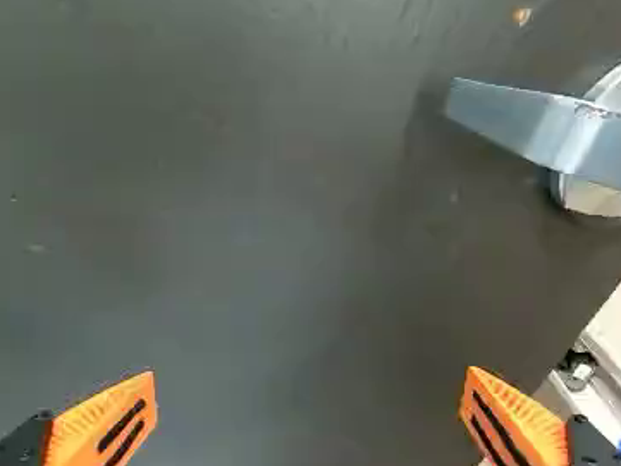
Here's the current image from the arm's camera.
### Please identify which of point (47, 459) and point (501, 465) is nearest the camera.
It looks like point (47, 459) is nearer.

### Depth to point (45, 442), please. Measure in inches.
Close to 5 inches.

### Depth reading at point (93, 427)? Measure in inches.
I'd estimate 5 inches.

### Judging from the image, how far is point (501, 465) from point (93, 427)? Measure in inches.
approx 6 inches

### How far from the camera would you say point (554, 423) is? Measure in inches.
The camera is 5 inches from point (554, 423).

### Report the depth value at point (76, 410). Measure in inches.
Close to 5 inches.

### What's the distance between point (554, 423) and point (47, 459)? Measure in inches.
roughly 6 inches

